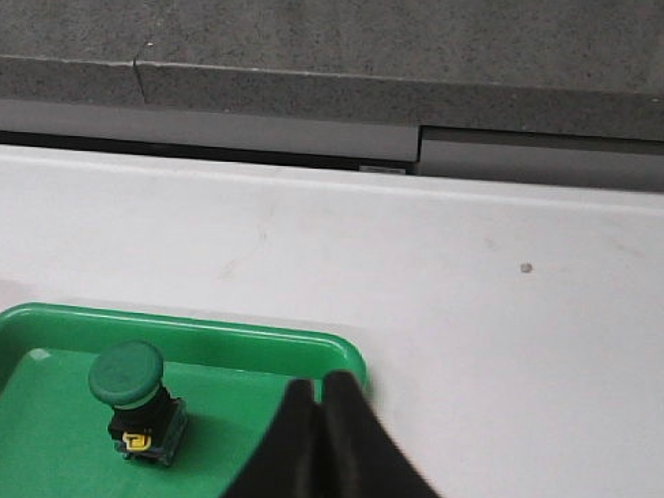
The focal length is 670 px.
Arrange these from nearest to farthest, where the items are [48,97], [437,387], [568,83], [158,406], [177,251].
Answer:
[158,406], [437,387], [568,83], [177,251], [48,97]

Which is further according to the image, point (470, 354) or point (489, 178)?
point (489, 178)

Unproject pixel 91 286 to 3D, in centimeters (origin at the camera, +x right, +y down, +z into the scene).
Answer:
(-17.7, 2.8, 49.1)

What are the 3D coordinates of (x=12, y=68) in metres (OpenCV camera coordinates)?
(-0.257, -0.145, 0.535)

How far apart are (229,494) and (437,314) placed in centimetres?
39.8

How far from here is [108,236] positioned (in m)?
0.53

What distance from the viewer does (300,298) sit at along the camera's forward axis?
0.48m

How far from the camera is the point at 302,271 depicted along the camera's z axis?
0.49 meters

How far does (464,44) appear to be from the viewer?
524mm

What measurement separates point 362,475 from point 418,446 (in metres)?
0.34

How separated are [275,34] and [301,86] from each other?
6.4cm

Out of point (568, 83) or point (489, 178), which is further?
point (489, 178)

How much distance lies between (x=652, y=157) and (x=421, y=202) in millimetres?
180

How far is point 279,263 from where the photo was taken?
1.643 feet

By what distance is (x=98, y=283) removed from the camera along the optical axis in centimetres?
49.3

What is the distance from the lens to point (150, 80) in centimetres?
52.7

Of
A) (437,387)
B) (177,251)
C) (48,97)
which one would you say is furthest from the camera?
(48,97)

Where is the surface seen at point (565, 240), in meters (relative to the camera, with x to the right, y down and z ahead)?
(0.175, -0.007, 0.511)

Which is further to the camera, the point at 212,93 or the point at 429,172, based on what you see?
the point at 429,172

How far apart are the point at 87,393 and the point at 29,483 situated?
0.204ft

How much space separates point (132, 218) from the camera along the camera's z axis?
21.26 inches

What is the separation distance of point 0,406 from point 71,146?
27.2 centimetres

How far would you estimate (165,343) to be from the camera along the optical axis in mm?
436
